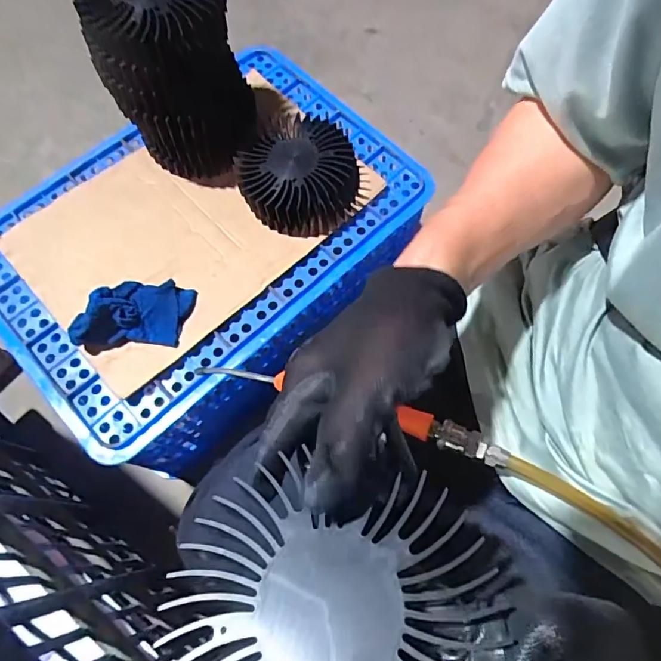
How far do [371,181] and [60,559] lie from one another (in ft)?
1.900

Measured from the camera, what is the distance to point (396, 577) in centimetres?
22.3

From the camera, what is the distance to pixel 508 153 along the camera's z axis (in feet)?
1.020

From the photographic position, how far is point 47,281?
59.4cm

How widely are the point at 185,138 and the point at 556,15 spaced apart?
1.480 ft

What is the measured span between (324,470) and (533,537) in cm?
23.0

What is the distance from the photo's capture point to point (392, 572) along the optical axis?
0.225m

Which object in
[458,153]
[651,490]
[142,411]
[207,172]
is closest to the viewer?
[651,490]

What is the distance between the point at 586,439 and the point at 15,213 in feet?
2.364

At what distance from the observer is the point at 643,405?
304 mm

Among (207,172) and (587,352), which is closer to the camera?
(587,352)

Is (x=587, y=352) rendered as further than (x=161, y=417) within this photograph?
No

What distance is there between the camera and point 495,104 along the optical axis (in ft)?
3.201

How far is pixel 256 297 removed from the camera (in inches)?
23.99

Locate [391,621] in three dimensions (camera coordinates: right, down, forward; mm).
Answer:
(28, 134, 213)

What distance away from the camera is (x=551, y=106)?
0.950ft

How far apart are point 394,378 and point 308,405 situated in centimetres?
5.5

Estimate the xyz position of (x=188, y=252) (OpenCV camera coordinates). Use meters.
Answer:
(-0.189, -0.104, 0.622)

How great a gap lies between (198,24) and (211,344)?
1.182 ft

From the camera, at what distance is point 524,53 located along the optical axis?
302mm

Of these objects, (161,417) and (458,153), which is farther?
(458,153)

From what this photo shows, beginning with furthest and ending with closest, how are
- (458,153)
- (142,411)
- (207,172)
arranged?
1. (458,153)
2. (207,172)
3. (142,411)

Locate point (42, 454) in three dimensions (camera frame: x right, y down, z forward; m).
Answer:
(-0.395, 0.170, 0.637)
